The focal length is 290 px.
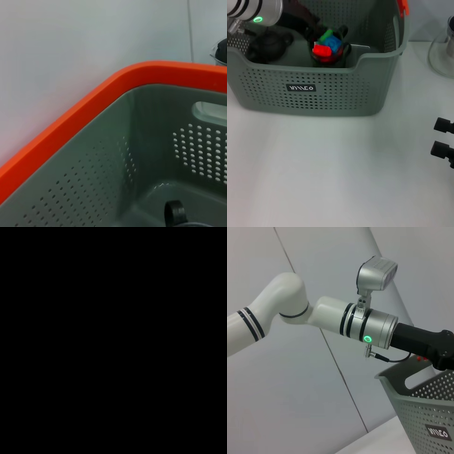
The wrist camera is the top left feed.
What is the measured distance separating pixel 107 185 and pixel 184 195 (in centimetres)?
11.5

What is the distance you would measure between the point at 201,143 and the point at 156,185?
0.108 metres

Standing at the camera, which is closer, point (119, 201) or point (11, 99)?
point (11, 99)

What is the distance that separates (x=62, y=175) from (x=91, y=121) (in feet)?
0.194

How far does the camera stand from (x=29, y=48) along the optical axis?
0.236 meters

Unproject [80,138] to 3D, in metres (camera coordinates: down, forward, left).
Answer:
(0.025, 0.285, 0.032)

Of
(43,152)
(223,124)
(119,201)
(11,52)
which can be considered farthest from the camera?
(119,201)

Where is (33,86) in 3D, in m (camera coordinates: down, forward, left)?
(-0.023, 0.249, 0.069)

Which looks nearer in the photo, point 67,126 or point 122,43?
point 67,126

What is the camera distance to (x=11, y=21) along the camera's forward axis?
21.9 centimetres

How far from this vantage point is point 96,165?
0.316 metres

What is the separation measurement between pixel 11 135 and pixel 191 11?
1.083ft

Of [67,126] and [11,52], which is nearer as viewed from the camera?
[11,52]

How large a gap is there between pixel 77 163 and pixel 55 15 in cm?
14.2

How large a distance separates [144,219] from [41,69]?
0.239 m

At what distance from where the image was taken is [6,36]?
0.717 ft

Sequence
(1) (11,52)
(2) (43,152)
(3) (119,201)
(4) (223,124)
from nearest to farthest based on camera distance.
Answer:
(1) (11,52) → (2) (43,152) → (4) (223,124) → (3) (119,201)

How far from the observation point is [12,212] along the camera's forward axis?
25.1 cm

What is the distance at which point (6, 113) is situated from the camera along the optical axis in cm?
23.5

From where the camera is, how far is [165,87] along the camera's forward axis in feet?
1.005

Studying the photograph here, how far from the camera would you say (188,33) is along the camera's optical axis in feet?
1.469

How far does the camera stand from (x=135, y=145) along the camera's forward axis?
0.354 meters

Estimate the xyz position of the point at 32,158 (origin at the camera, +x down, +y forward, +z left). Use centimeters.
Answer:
(3.9, 25.0, 7.1)
